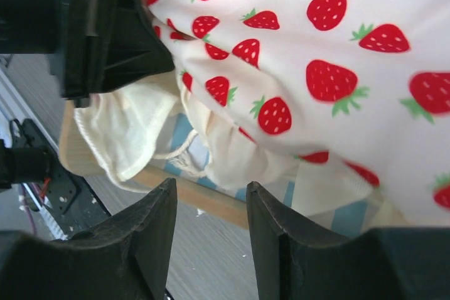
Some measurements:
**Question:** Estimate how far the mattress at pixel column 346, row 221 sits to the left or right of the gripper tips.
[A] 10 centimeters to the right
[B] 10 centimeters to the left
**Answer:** [A]

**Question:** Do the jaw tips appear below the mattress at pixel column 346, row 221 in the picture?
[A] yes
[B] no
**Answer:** [B]

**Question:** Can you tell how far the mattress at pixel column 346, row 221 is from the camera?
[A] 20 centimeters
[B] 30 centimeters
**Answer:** [A]

